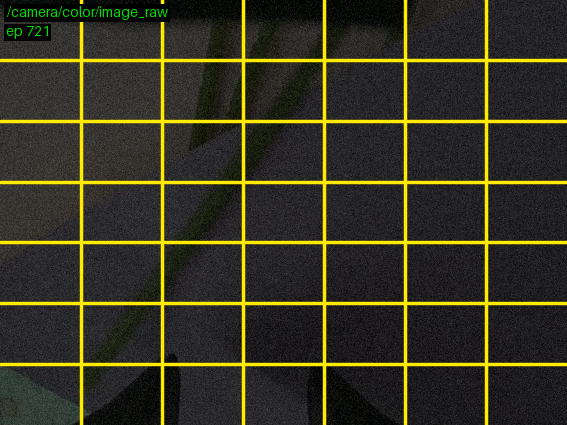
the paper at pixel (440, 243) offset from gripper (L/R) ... Right: 2.2in.
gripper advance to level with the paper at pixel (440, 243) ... 1.5in.
